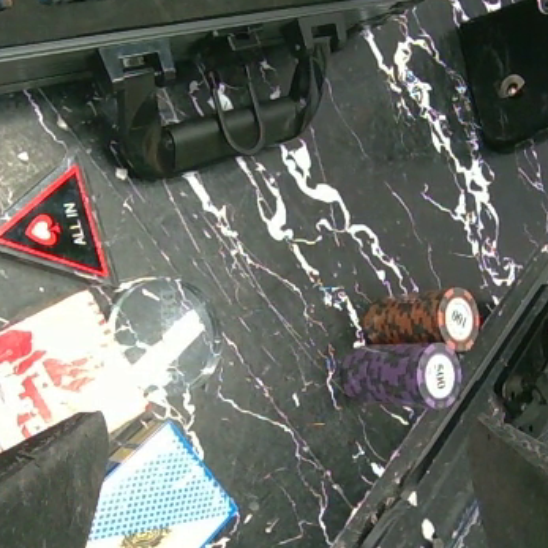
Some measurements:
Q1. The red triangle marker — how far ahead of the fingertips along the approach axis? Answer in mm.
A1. 151 millimeters

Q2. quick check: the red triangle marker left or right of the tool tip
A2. Left

